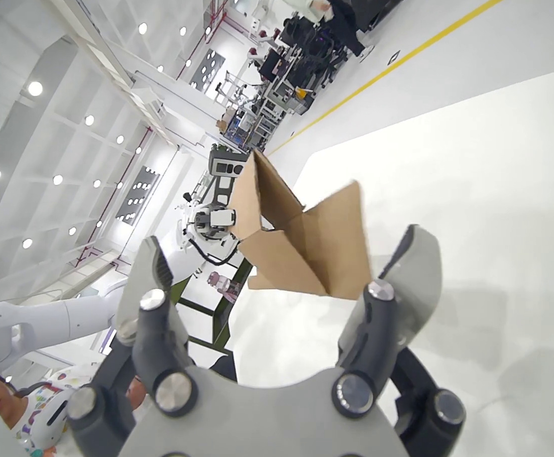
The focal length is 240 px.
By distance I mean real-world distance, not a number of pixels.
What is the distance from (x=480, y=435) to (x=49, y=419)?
36.79 inches

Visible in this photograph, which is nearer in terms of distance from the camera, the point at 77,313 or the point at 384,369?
the point at 384,369

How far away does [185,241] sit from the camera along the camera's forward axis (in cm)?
41.8

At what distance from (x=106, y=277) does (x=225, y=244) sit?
7.030m

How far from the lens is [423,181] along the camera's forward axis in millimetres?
303

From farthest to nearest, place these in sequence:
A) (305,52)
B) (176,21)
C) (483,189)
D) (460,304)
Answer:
(176,21), (305,52), (483,189), (460,304)

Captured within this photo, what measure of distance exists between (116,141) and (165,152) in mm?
1155

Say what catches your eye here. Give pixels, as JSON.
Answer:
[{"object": "carton", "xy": [309, 246]}]

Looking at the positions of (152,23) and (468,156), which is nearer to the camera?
(468,156)

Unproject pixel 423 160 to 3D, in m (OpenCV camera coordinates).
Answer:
(0.201, -0.094, 0.317)

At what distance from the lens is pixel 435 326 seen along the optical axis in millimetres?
210

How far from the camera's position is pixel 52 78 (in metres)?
3.427

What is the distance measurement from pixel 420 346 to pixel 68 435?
3.029 ft

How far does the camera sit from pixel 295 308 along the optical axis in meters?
0.445

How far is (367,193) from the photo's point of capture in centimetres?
40.2

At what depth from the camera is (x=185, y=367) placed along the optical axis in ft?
0.214

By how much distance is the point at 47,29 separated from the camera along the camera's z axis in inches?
108.95

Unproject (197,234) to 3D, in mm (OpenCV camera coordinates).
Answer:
(-126, 8, 379)
